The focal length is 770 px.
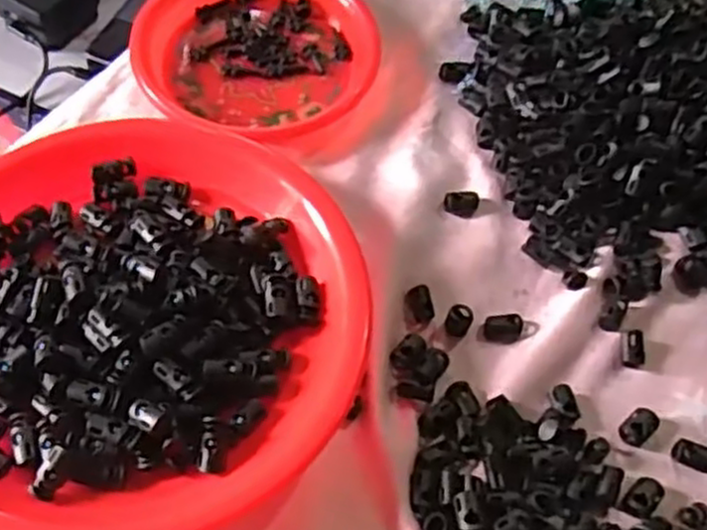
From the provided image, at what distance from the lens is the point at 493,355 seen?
438 mm

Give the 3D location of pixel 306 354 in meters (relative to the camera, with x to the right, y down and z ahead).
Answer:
(-0.025, 0.048, 0.406)

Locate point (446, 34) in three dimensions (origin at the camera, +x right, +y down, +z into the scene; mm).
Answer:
(63, -162, 565)

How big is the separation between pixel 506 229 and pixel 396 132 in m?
0.098

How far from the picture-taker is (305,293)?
0.417 metres

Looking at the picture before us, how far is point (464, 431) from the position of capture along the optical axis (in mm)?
405

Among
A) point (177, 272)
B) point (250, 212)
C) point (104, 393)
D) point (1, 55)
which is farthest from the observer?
point (1, 55)

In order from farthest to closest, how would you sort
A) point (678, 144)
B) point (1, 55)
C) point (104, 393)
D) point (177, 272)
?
point (1, 55), point (678, 144), point (177, 272), point (104, 393)

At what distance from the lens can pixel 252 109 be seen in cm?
51.4

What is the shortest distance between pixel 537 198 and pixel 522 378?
118mm

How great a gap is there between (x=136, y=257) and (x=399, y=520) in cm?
19.4

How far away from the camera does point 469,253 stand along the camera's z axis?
1.533ft

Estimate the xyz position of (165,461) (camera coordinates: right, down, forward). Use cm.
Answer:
(-9.2, 9.6, 36.3)

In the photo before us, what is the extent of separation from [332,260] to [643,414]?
0.600ft

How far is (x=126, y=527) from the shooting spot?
1.119 ft

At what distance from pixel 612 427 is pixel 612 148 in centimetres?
17.3

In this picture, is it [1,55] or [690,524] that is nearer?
[690,524]

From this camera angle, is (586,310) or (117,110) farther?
(117,110)

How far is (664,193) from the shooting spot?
48.0cm

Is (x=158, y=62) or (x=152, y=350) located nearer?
(x=152, y=350)

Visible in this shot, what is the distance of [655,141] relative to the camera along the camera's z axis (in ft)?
1.636

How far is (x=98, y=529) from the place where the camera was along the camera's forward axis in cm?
33.8

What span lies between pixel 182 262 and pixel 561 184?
0.235 metres
